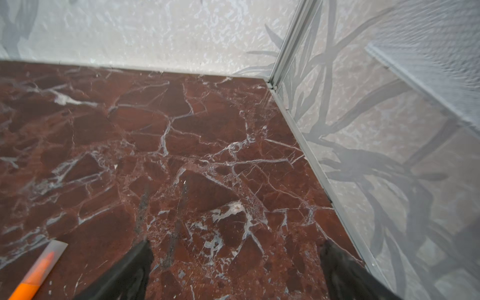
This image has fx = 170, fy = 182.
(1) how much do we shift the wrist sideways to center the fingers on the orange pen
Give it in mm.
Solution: Roughly 189 mm to the left for the orange pen.
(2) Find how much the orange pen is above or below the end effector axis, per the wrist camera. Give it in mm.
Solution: Just 86 mm down.
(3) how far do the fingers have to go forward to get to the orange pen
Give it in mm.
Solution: 36 mm more.
